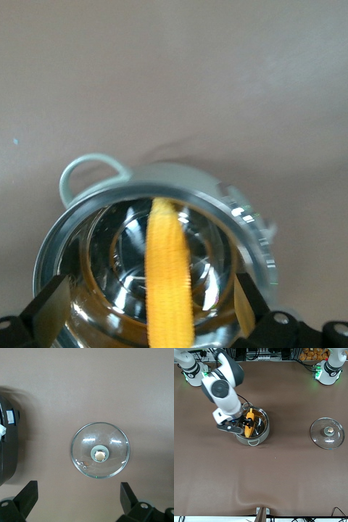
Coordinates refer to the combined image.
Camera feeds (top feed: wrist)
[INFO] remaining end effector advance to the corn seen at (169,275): 125 mm
